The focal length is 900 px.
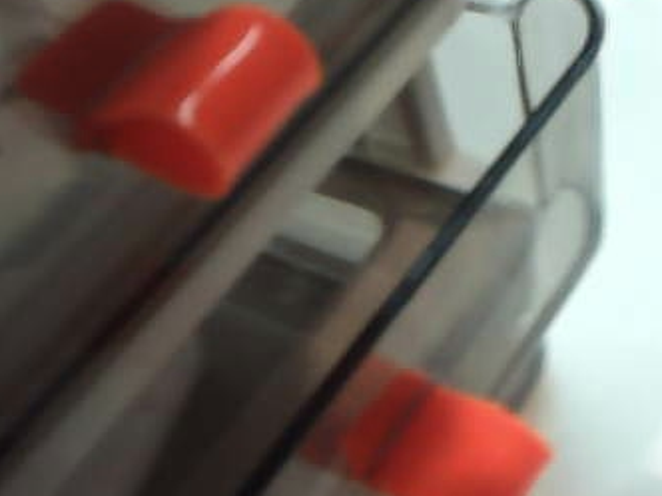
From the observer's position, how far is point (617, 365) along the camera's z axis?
20.0 centimetres

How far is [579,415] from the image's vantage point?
194 millimetres

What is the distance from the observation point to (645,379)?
0.20 metres

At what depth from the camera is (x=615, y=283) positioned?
0.21 meters

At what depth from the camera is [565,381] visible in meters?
0.20

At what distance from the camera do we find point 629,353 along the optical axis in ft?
0.66

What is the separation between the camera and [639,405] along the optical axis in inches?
7.54

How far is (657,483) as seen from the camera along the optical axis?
0.18m
